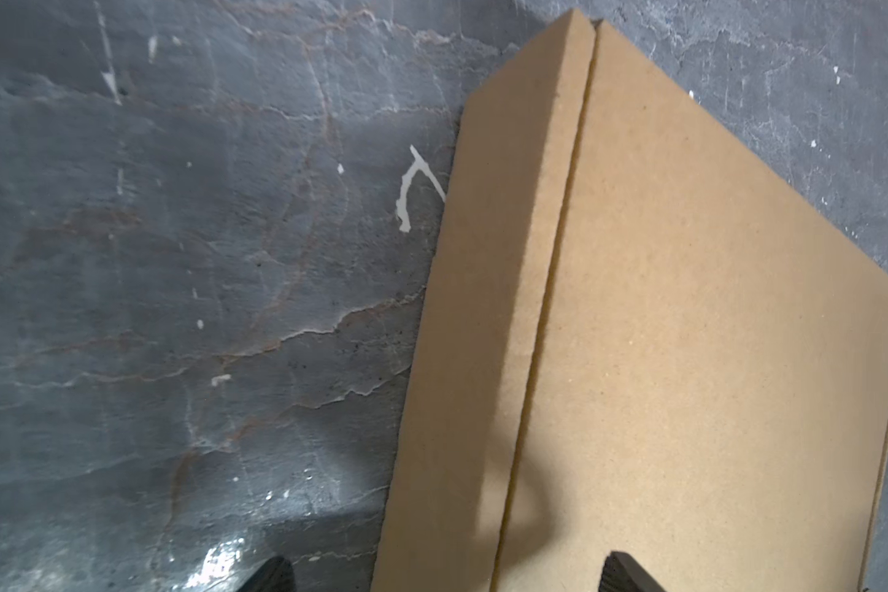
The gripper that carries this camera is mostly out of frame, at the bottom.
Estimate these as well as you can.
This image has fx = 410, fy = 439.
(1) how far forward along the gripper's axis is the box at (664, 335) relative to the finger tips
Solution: 4.3 centimetres.
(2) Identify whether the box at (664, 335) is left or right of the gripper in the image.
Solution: Right.
